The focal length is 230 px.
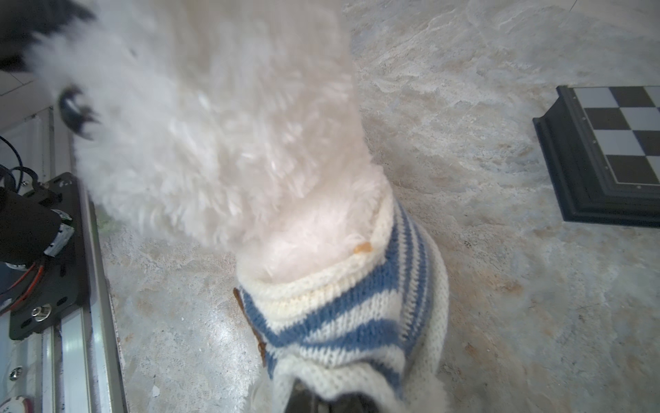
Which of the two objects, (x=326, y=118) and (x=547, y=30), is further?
(x=547, y=30)

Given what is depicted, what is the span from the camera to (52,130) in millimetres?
397

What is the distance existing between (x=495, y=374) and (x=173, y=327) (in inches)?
10.89

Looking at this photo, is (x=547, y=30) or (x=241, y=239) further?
(x=547, y=30)

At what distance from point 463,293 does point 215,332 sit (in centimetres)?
22.5

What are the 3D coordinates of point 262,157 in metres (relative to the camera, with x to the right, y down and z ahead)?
(-0.017, -0.019, 0.071)

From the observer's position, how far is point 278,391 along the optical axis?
74mm

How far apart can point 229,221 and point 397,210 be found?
0.067 m

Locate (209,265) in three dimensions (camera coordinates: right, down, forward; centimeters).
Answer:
(-11.4, 4.2, 24.5)

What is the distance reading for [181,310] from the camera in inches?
8.99

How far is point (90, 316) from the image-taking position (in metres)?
0.239

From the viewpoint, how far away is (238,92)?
6.4cm

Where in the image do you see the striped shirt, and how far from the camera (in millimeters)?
(343, 314), 74 millimeters

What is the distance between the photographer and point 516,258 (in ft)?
0.676

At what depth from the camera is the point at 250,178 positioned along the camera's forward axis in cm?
7.5

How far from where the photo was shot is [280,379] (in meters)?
0.074

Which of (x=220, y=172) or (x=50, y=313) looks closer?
(x=220, y=172)

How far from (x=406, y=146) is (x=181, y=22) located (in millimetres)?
263
